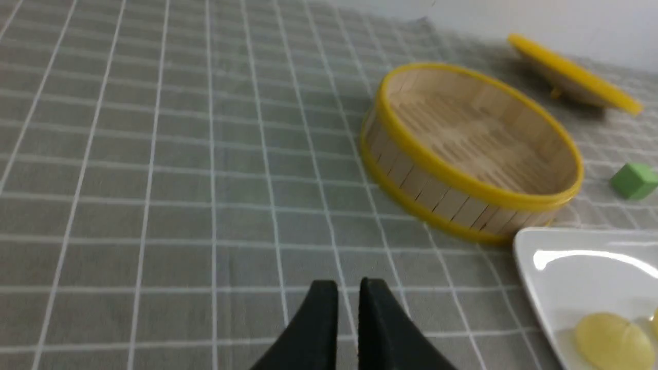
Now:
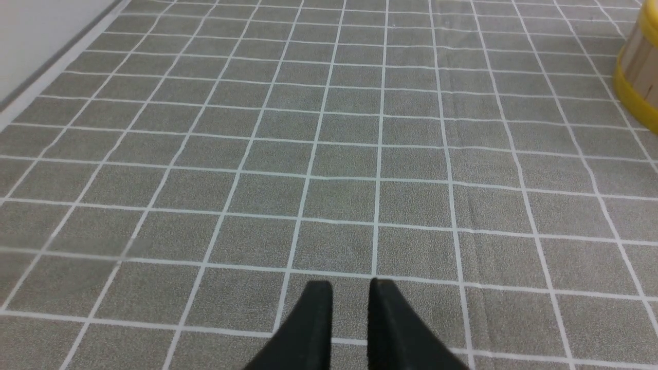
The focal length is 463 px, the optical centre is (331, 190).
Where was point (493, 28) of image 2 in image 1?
[267, 76]
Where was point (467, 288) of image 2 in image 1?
[219, 346]
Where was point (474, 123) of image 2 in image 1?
[242, 178]
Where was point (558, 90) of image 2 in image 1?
[315, 146]
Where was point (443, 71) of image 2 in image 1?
[217, 120]
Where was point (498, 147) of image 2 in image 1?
[260, 203]
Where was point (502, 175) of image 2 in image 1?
[261, 232]
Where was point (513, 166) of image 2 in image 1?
[271, 223]
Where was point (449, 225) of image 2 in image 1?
[209, 285]
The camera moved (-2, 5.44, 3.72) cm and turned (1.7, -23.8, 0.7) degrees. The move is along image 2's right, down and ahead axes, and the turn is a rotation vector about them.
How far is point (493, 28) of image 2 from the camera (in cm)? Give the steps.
Match in image 1: (267, 76)
Lens distortion: small
With the camera's turn undone = (267, 76) rotated by (-1.7, 23.8, -0.7) degrees = (462, 87)
Shift in y = 87 - 28 = 59 px
Pixels from centre = 87 - 190 = -103 px
Depth = (focal length * move down - pixels from centre * move ahead) / shift = (463 * 5.44 - (-103) * 3.72) / 59 = (2518.72 - (-383.16)) / 59 = 2901.88 / 59 = 49.2 cm
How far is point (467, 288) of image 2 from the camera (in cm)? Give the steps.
Match in image 1: (219, 346)
Lens distortion: small
With the camera's turn undone = (219, 346) rotated by (-1.7, 23.8, -0.7) degrees = (416, 360)
Shift in y = 360 - 288 = 72 px
Pixels from centre = 360 - 190 = 170 px
Depth = (focal length * move down - pixels from centre * move ahead) / shift = (463 * 5.44 - 170 * 3.72) / 72 = (2518.72 - 632.4) / 72 = 1886.32 / 72 = 26.2 cm
